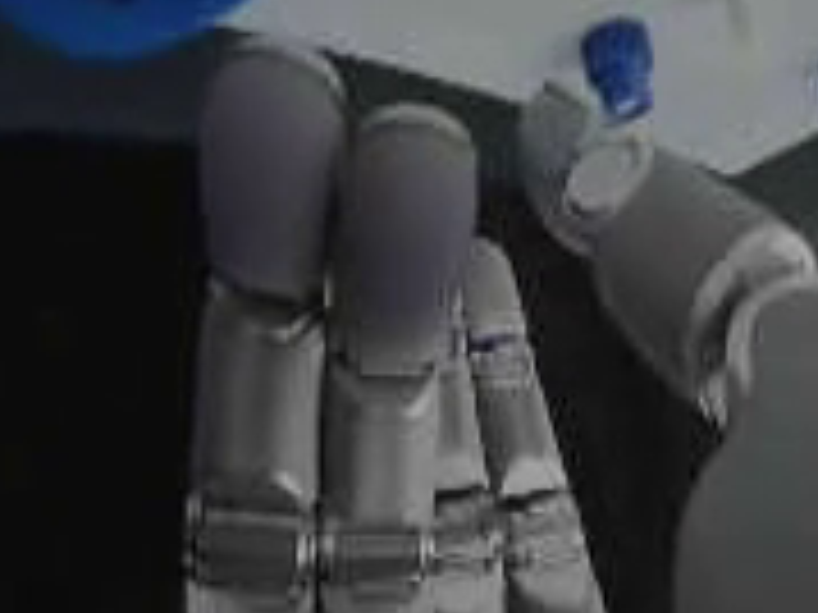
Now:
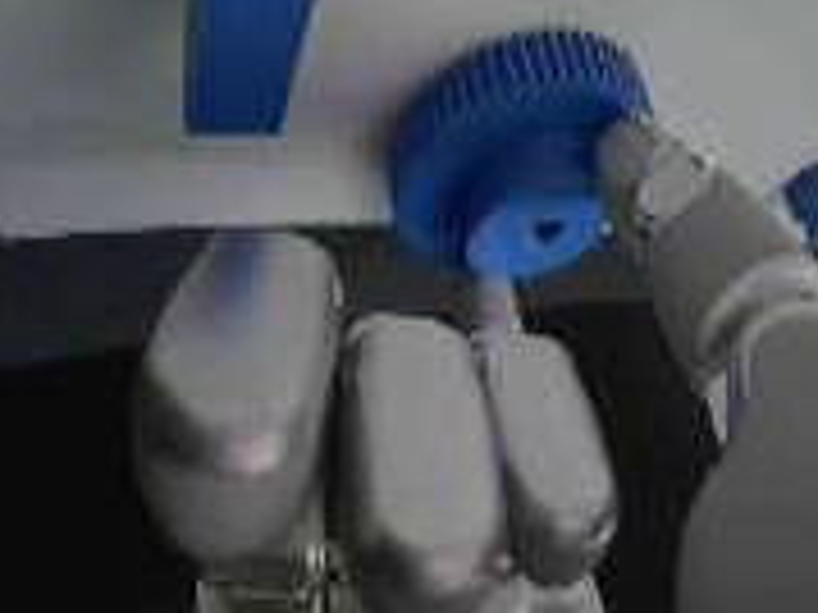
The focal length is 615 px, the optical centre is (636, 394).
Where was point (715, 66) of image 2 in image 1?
out of view
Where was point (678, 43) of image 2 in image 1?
out of view
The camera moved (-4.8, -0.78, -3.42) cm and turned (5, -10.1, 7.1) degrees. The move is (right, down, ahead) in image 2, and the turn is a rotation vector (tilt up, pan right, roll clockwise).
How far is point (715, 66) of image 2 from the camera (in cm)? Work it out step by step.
Same point in image 1: out of view, so can't triangulate
Depth by eye ≈ 13.8 cm
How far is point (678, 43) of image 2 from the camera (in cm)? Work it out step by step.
Same point in image 1: out of view, so can't triangulate
Depth by eye ≈ 12.6 cm
